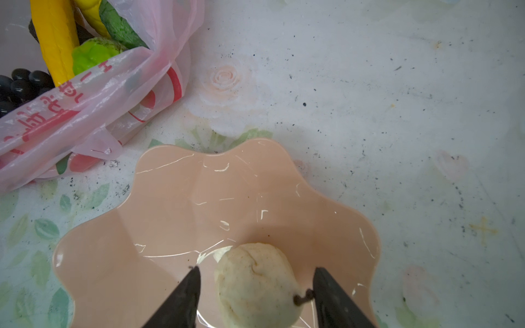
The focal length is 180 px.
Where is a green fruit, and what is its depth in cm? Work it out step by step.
Pixel: (97, 49)
Edge pixels: (73, 62), (115, 41)
Apparent span = sqrt((115 - 73)^2 + (62 - 41)^2) = 47 px
Real span ≈ 4.5 cm
Distance = focal length * real span / apparent span = 180 * 4.5 / 47 = 17.2 cm
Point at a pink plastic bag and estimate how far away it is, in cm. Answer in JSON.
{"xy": [88, 115], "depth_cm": 16.6}
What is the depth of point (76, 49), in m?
0.184
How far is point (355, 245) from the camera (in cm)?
13.8
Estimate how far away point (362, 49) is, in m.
0.240
